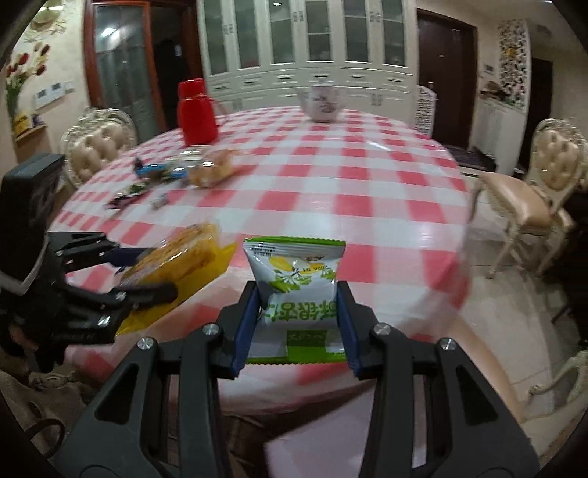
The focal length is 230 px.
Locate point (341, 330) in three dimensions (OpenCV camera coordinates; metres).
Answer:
(0.019, 0.043, 0.089)

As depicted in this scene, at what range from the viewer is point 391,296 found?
19.2 centimetres

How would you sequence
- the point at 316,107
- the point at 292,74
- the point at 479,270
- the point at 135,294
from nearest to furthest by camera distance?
1. the point at 135,294
2. the point at 316,107
3. the point at 479,270
4. the point at 292,74

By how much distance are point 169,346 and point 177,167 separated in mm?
448

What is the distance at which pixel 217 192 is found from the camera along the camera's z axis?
0.381 m

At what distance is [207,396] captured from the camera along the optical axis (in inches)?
1.79

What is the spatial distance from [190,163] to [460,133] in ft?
12.020

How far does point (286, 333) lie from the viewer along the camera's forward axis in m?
0.097

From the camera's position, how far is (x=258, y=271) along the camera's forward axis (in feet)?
0.351

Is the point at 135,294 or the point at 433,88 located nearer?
the point at 135,294

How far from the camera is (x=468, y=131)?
246.4 cm

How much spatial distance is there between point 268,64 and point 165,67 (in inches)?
51.01

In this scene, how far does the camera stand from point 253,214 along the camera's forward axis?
0.317 meters

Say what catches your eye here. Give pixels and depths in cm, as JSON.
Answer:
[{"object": "tabletop", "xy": [367, 177], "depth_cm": 38.0}, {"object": "yellow bread pack", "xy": [176, 261], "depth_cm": 14.5}, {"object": "green snack bag", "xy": [297, 291], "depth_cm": 10.2}]

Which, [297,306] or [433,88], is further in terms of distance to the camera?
[433,88]

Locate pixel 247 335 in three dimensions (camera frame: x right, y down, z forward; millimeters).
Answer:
(-20, 42, 83)

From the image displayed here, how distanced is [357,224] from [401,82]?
2.319m

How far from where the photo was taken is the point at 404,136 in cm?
59.3
